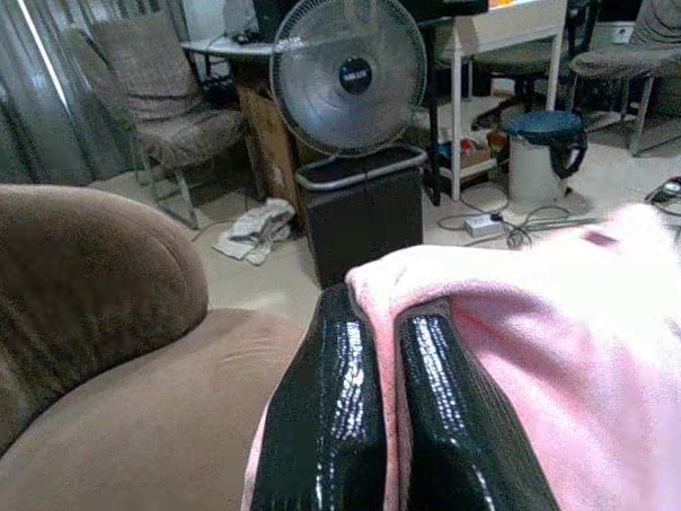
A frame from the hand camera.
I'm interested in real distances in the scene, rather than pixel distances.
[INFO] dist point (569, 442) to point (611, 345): 0.023 meters
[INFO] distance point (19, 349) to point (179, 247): 0.260 meters
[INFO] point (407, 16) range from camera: 1.297 meters
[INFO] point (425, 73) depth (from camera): 1.350 meters
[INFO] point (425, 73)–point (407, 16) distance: 0.162 meters
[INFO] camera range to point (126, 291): 0.694 meters
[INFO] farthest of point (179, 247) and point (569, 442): Point (179, 247)
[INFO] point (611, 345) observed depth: 0.100 meters
